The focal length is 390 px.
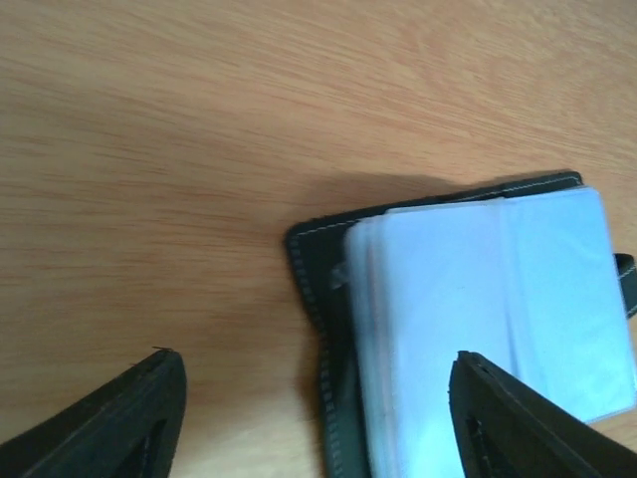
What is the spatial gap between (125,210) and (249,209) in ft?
0.11

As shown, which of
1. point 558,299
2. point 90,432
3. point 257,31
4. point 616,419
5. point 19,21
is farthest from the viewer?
point 616,419

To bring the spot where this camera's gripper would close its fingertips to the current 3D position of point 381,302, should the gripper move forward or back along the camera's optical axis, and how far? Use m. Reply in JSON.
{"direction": "forward", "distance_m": 0.022}

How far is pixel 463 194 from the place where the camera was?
15.3 cm

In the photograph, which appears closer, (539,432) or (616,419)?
(539,432)

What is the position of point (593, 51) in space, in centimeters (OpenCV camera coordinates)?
(14.6, -9.7, 20.3)

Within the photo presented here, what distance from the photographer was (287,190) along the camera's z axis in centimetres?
12.5

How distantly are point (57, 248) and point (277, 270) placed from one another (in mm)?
59

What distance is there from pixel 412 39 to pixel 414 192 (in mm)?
61

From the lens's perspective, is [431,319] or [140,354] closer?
[140,354]

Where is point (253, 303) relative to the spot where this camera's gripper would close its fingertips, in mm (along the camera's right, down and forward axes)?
(-19, -14, 22)

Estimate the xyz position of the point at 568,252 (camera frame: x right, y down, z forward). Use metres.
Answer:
(0.105, 0.007, 0.161)

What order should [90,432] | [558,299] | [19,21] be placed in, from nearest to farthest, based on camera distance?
[90,432], [19,21], [558,299]

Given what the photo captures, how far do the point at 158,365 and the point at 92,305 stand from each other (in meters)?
0.03

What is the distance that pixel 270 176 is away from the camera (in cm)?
12.3

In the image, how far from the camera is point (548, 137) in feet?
0.60

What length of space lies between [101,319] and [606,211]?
22.8 cm

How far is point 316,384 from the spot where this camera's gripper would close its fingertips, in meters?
0.03

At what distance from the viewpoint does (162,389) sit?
0.289 ft

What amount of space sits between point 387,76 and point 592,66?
0.437 feet

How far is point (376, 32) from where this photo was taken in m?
0.14

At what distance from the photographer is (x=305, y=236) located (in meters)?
0.12

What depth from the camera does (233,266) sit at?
4.56 inches

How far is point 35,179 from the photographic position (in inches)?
3.81

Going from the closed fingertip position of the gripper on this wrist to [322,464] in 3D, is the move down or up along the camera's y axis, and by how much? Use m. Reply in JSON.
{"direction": "down", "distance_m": 0.038}

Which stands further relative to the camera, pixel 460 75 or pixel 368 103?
pixel 460 75

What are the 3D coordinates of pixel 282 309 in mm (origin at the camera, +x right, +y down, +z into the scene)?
(-10, 23, 121)
